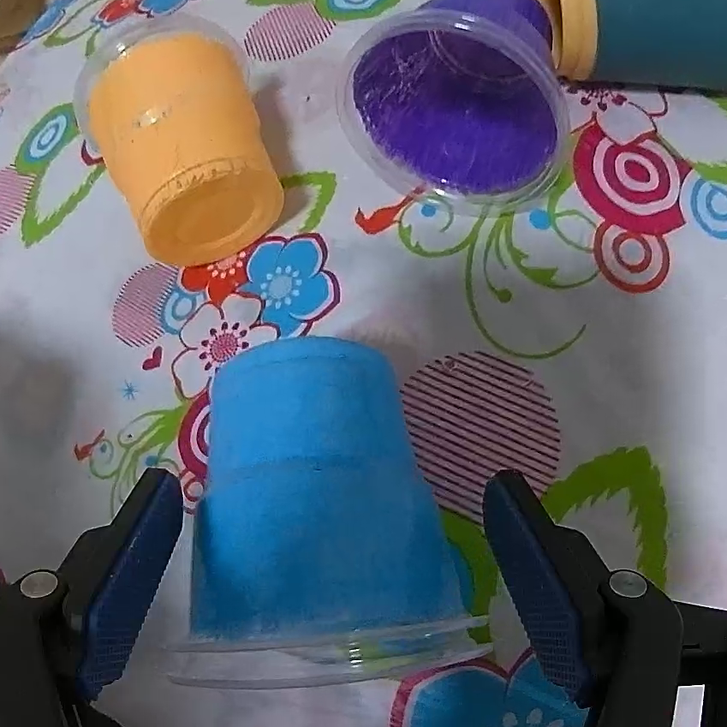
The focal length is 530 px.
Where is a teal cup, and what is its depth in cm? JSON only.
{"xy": [662, 14], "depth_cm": 14.6}
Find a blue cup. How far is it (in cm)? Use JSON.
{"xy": [315, 493], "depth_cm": 10.4}
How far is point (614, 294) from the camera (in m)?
0.161
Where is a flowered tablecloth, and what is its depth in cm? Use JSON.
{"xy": [679, 356], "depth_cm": 14.8}
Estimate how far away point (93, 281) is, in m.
0.221
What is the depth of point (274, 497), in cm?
10.4
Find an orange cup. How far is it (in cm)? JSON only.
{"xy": [182, 159], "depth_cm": 15.9}
